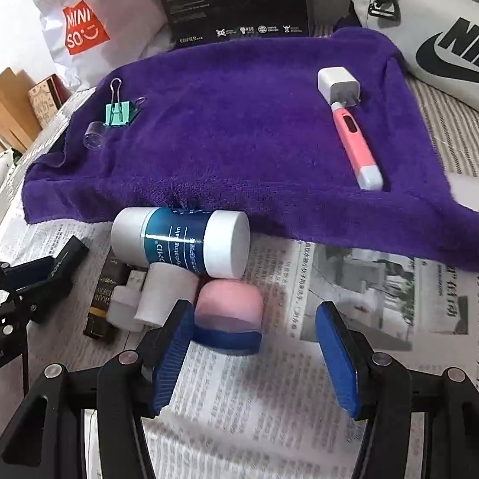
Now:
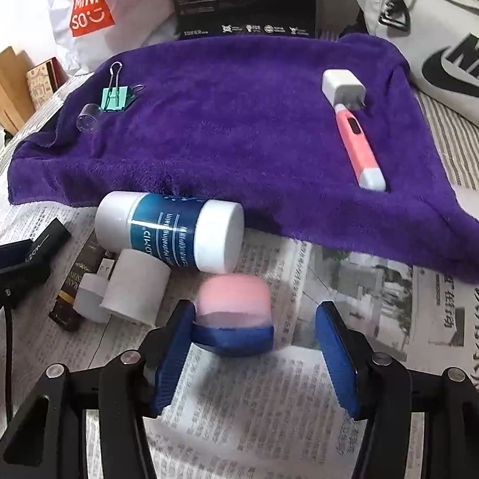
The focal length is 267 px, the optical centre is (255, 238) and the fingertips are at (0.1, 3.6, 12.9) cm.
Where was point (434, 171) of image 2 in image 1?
[430, 164]
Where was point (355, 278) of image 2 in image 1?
[358, 273]
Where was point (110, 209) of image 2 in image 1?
[124, 225]
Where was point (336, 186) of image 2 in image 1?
[334, 188]
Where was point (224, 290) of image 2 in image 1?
[225, 294]
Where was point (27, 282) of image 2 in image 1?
[51, 297]
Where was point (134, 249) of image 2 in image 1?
[158, 262]
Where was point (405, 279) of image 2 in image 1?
[407, 271]
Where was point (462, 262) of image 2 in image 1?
[462, 252]
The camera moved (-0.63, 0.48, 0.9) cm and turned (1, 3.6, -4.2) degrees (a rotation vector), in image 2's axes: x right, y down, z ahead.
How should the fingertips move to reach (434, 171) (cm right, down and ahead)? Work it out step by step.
Same point in image 1: (430, 164)
Lens distortion: too large to triangulate
Depth by eye ≈ 11.7 cm
Right of the camera ≈ 9.6 cm
Down from the camera ≈ -3.6 cm
From the fingertips = (right, down, depth) − fingertips = (9.6, -3.6, 11.7) − (0.1, 3.6, 12.9) = (9.5, -7.2, -1.2) cm
Would the fingertips close on that exact spot? no
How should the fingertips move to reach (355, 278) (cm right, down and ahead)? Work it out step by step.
Same point in image 1: (358, 273)
Lens distortion: small
With the camera's turn undone = (358, 273) rotated by (-1, -3.6, 4.2) degrees = (336, 284)
Parallax in x = 336 − 355 = -19 px
Pixels from centre = 336 − 255 = 81 px
Depth = (focal length × move right − pixels from centre × move ahead) / parallax = (267 × (-0.63) − 81 × 0.9) / (-19) = (-168.21 − 72.9) / (-19) = -241.11 / (-19) = 12.7 cm
Right of the camera ≈ 5.0 cm
Down from the camera ≈ 2.0 cm
From the fingertips = (right, down, depth) − fingertips = (5.0, 2.0, 12.7) − (0.1, 3.6, 12.9) = (4.9, -1.6, -0.2) cm
Would the fingertips close on that exact spot? maybe
